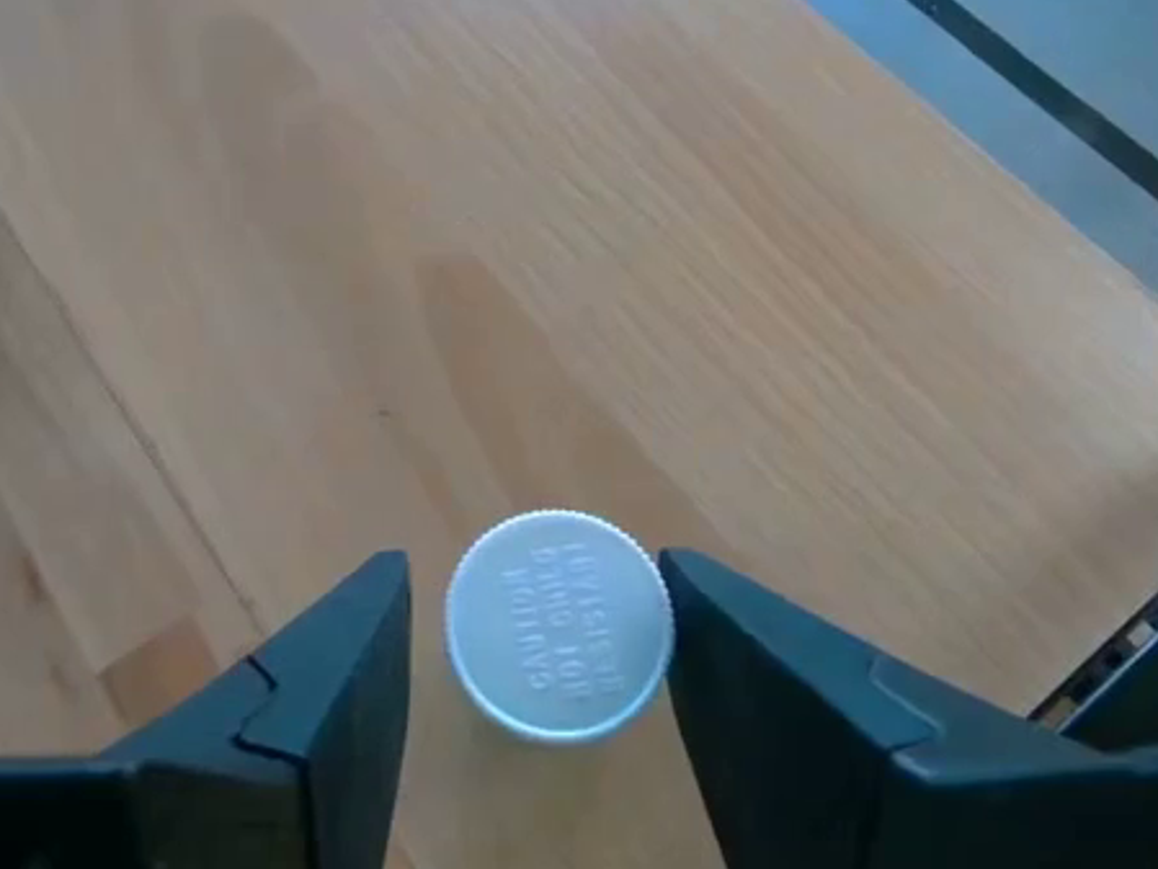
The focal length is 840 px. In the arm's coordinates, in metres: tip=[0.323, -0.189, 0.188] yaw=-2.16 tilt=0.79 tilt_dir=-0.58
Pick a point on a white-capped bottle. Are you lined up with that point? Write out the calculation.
White-capped bottle: pixel (555, 622)
Going straight down, the gripper lands at: (546, 584)
Error right in the image ~ 0.001 m
Error up in the image ~ -0.008 m
Image right, in the arm's axes = (cos(yaw), sin(yaw)) = (cos(-2.16), sin(-2.16)) = (-0.556, -0.831)
Image up, in the arm's axes = (-sin(yaw), cos(yaw)) = (0.831, -0.556)
Move = error right * image right + error up * image up = 0.001 * (-0.556, -0.831) + (-0.008) * (0.831, -0.556) = (-0.007, 0.004) m
Goal = tip + move = (0.323, -0.189) + (-0.007, 0.004) = (0.316, -0.185) m
Length of the move = sqrt((-0.007)**2 + 0.004**2) = 0.008 m
Lined up (within 0.02 m)? 0.008 < 0.02, so yes
